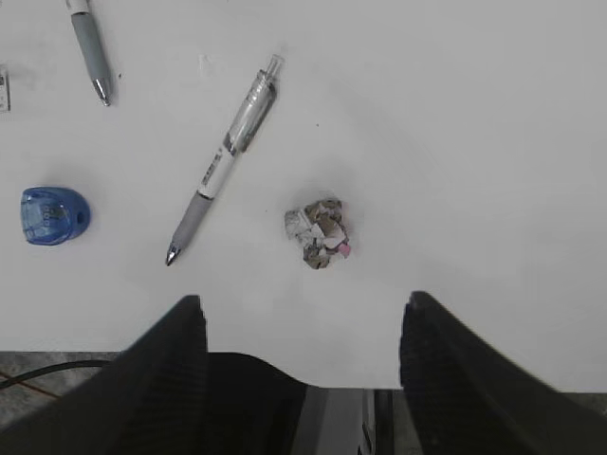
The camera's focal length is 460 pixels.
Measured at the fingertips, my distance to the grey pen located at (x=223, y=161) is 0.180 m.
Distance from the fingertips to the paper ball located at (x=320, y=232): 0.145 m.
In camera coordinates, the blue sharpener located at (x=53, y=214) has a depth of 0.302 m.
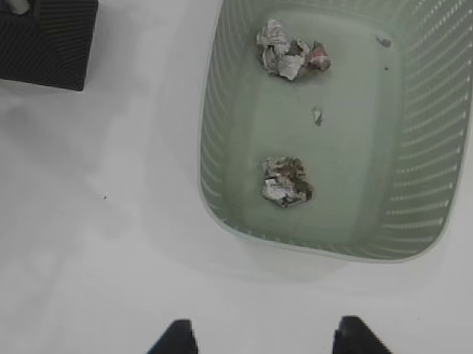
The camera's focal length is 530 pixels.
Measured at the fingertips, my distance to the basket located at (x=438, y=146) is 0.263 m.
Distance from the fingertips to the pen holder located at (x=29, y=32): 0.260 m.
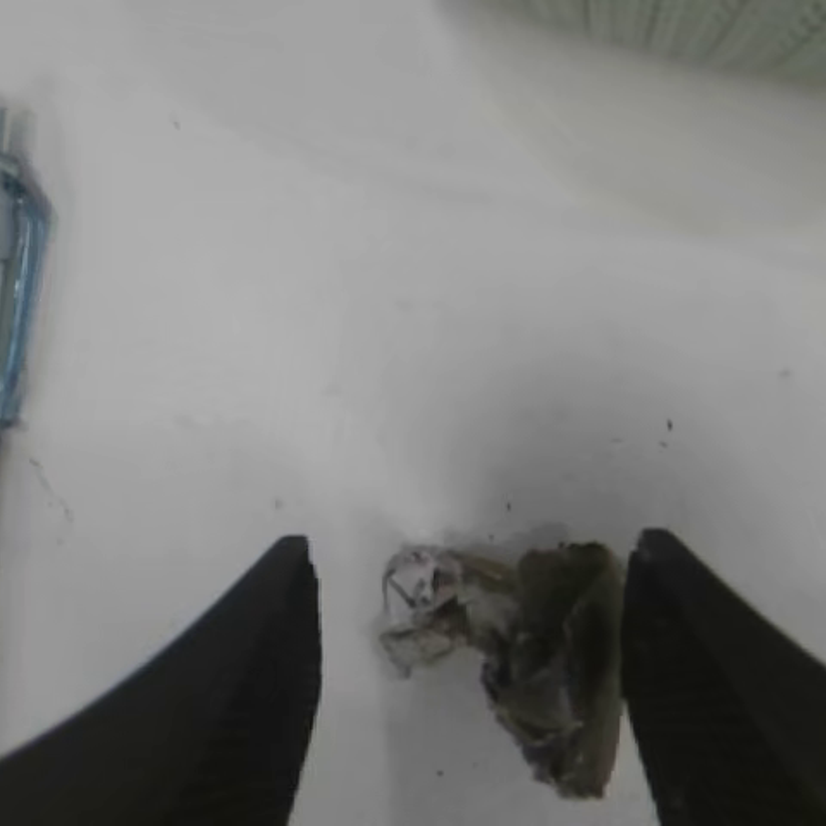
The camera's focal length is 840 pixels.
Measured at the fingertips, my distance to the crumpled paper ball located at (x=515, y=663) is 0.016 m.
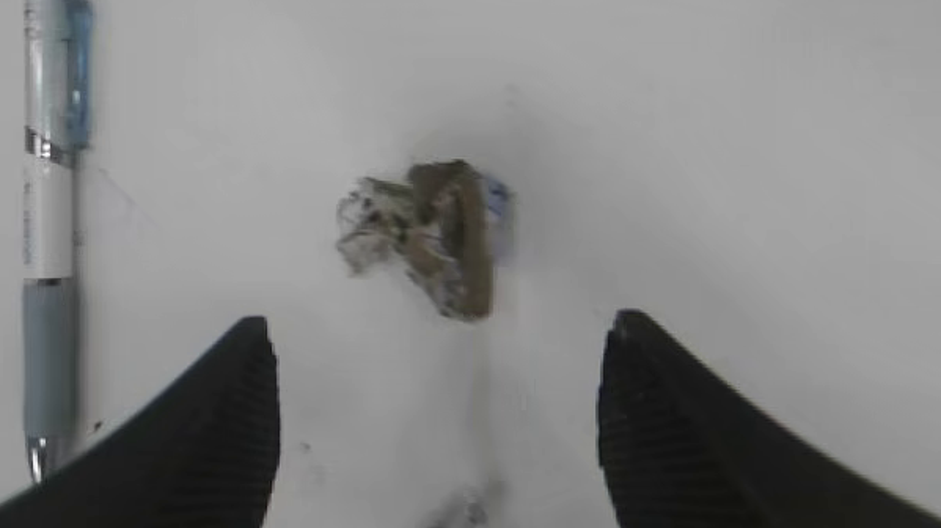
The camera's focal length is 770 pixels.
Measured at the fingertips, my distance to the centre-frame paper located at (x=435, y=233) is 0.049 m.
